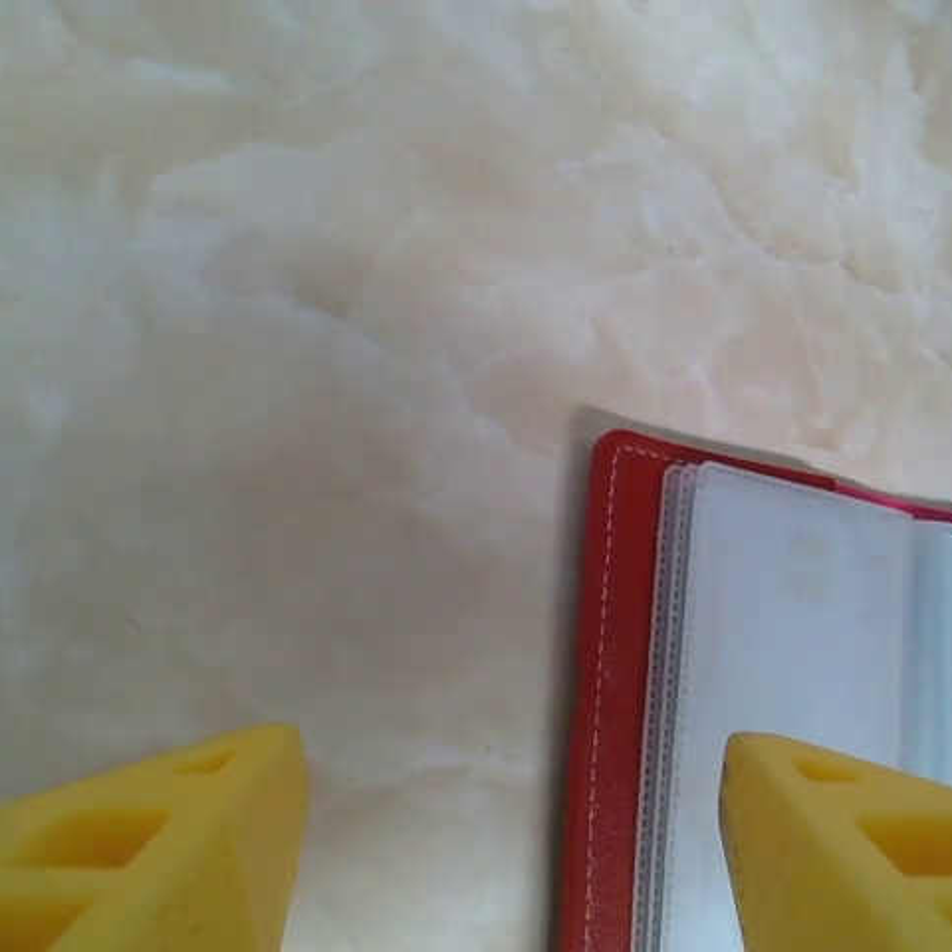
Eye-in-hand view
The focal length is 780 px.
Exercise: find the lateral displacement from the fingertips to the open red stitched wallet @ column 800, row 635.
right by 0.055 m

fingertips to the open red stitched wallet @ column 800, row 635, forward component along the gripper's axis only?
about 0.054 m

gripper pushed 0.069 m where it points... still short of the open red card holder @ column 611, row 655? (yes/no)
no

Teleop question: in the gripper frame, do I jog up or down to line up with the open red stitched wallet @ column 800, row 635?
down

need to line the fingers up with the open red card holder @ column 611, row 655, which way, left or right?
right

